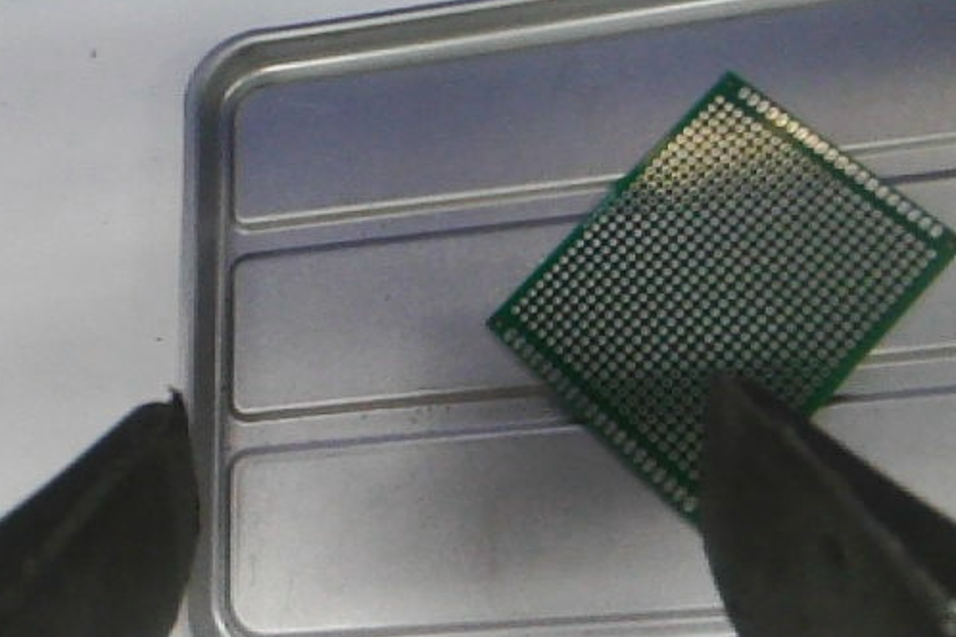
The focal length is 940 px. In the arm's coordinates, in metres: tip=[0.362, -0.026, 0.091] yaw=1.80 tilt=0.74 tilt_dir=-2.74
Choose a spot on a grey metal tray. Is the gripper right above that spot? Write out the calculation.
Grey metal tray: pixel (415, 520)
Going straight down, the gripper lands at: (517, 504)
Error right in the image: about -0.021 m
Error up in the image: about -0.003 m
Image right, in the arm's axes = (cos(yaw), sin(yaw)) = (cos(1.80), sin(1.80)) = (-0.227, 0.974)
Image up, in the arm's axes = (-sin(yaw), cos(yaw)) = (-0.974, -0.227)
Move = error right * image right + error up * image up = -0.021 * (-0.227, 0.974) + (-0.003) * (-0.974, -0.227) = (0.008, -0.020) m
Target = tip + move = (0.362, -0.026) + (0.008, -0.020) = (0.370, -0.046) m
Distance to move = sqrt(0.008^2 + (-0.020)^2) = 0.022 m
Lined up (within 0.02 m)? 0.022 >= 0.02, so no
